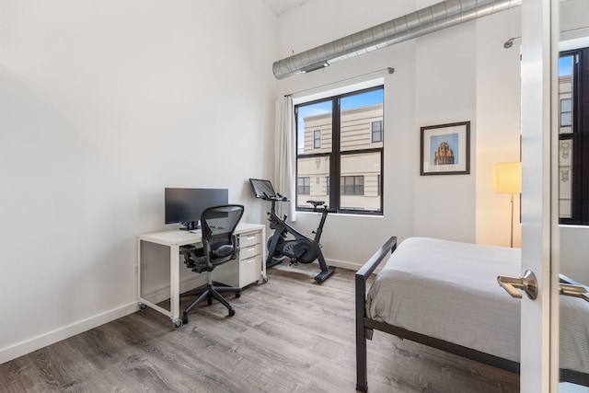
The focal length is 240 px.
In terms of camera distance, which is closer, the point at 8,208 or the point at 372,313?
the point at 372,313

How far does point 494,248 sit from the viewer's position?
6.88 feet

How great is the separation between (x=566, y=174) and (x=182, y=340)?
7.94 feet

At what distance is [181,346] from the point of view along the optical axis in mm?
1888

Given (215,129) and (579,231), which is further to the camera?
(215,129)

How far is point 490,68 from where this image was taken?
2.73 metres

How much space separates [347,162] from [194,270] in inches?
109

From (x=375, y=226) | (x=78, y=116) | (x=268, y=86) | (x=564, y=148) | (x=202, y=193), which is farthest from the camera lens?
(x=268, y=86)

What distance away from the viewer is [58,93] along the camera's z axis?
196 cm

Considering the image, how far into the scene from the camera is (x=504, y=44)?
2.65 m

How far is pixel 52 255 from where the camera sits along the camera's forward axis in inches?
77.0

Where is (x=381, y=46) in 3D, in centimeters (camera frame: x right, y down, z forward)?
(108, -187, 304)

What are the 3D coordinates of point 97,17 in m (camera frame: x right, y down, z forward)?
(-1.75, -1.59, 2.17)

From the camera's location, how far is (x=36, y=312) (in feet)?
6.15

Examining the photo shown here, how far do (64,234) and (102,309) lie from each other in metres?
0.77

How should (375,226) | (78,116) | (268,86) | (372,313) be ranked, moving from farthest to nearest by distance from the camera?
(268,86) → (375,226) → (78,116) → (372,313)

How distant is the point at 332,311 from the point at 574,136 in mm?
2190

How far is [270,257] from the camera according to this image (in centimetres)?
361

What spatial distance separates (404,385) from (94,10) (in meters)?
3.77

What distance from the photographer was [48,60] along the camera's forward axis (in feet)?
6.28

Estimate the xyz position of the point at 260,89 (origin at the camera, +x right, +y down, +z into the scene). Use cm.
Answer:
(-55, -175, 400)

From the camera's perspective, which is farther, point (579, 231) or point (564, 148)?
point (579, 231)

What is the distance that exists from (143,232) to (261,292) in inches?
57.2
